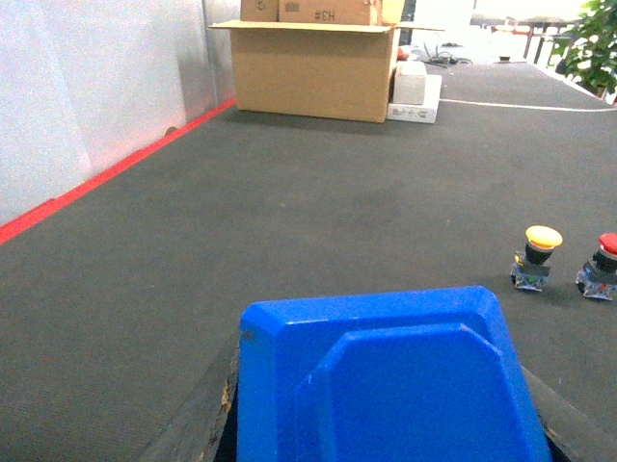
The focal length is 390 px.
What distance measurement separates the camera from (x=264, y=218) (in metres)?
0.65

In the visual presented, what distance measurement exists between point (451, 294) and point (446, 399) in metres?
0.02

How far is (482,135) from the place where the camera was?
1.04m

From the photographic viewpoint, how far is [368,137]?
1006mm

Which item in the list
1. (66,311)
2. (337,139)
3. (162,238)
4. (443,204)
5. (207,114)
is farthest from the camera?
(207,114)

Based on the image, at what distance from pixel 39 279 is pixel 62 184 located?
1.010ft

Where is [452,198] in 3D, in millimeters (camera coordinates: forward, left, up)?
(719, -250, 79)

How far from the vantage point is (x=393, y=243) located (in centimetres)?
58.6

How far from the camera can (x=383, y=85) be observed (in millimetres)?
1052

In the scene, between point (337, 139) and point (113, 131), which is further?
point (337, 139)

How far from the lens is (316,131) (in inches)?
40.87

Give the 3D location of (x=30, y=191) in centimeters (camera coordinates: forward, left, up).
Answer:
(67.8, 49.8, 8.9)

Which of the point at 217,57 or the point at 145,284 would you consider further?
the point at 217,57

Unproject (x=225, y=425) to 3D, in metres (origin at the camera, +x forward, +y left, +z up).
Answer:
(0.062, 0.015, -0.030)

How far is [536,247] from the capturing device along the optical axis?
45.6 centimetres

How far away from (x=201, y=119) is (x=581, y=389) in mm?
1076

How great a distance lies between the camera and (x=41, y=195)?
2.297 feet

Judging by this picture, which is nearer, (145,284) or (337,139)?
(145,284)

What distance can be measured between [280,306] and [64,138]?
834 millimetres

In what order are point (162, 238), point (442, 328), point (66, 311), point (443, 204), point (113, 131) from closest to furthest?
1. point (442, 328)
2. point (66, 311)
3. point (162, 238)
4. point (443, 204)
5. point (113, 131)

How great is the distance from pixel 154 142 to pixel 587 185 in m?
0.98

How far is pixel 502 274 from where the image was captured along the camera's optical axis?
517 millimetres

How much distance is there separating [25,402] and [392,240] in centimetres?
47.3
